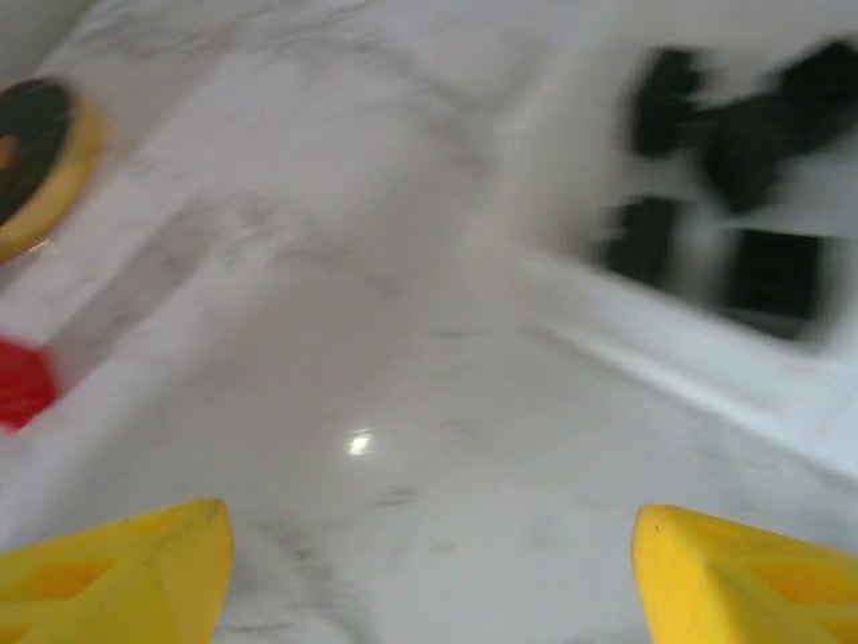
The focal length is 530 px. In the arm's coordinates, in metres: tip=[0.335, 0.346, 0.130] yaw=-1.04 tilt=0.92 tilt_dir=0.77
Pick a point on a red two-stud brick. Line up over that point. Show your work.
Red two-stud brick: at (28, 385)
Going straight down, the gripper lands at: (525, 556)
Offset right in the picture ~ -0.253 m
Offset up in the picture ~ 0.082 m
Picture right, in the arm's axes = (cos(yaw), sin(yaw)) = (cos(-1.04), sin(-1.04)) = (0.506, -0.862)
Picture up, in the arm's axes = (-sin(yaw), cos(yaw)) = (0.862, 0.506)
Move = offset right * picture right + offset up * picture up = -0.253 * (0.506, -0.862) + 0.082 * (0.862, 0.506) = (-0.057, 0.260) m
New position = tip + move = (0.335, 0.346) + (-0.057, 0.260) = (0.278, 0.606) m
Length of the move = sqrt((-0.057)**2 + 0.260**2) = 0.266 m
Lined up already (within 0.02 m)? 0.266 >= 0.02, so no
